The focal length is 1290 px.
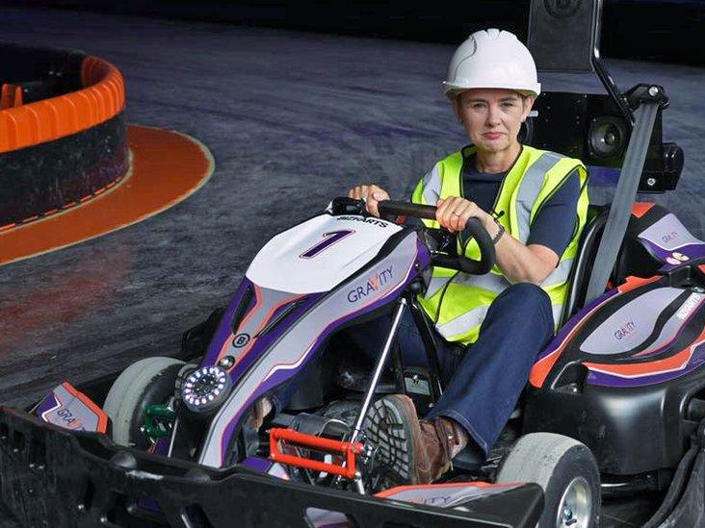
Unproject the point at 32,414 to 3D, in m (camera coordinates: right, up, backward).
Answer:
(-0.68, -0.32, -2.78)

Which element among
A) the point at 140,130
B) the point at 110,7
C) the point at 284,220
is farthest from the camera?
the point at 110,7

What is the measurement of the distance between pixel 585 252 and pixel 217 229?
2.92m

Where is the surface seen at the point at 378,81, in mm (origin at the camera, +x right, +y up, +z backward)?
(203, 1453, -10233)

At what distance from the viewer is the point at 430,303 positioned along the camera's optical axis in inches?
121

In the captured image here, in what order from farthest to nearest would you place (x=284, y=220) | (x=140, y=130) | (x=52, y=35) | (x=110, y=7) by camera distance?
(x=110, y=7), (x=52, y=35), (x=140, y=130), (x=284, y=220)

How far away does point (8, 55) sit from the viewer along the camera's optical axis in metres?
8.90

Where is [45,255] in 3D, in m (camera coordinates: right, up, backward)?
(-1.27, 0.04, -5.38)

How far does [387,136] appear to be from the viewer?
797cm

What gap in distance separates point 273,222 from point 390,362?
9.96 feet

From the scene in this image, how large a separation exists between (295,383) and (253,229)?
10.3ft

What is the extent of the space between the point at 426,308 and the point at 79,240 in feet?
9.49

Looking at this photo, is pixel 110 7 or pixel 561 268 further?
pixel 110 7

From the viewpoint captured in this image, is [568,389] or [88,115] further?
[88,115]

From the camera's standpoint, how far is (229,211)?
6.17 metres

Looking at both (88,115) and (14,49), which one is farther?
(14,49)

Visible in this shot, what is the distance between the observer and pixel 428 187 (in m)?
3.26

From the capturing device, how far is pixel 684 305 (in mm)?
3061

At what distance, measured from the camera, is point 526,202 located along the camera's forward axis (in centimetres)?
306

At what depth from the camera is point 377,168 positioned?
277 inches

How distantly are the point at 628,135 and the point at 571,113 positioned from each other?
0.55 feet

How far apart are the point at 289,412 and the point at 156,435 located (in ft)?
1.00

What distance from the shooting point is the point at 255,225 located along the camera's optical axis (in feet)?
19.3
